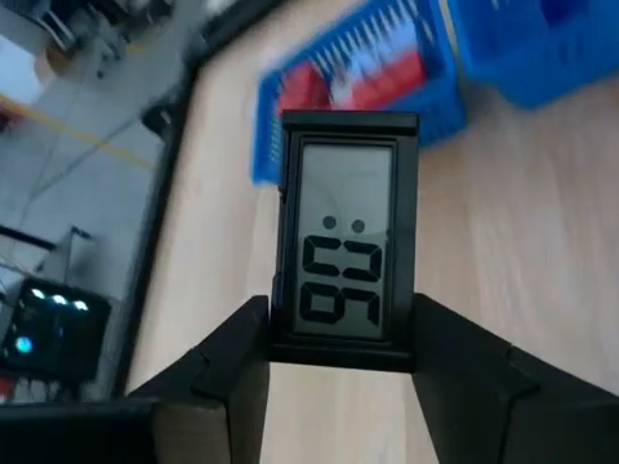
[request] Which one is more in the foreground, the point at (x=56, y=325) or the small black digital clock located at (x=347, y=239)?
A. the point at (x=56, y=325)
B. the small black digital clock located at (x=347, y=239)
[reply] B
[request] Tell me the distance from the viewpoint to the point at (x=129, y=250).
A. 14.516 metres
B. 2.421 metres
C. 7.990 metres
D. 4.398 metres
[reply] B
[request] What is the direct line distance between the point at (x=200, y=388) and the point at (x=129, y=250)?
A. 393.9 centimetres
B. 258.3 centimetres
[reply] B
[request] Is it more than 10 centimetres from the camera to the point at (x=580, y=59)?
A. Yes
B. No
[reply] A
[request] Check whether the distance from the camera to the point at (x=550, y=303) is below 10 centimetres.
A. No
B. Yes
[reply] A
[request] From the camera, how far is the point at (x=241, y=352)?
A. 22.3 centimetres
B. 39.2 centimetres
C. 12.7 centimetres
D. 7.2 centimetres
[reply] D
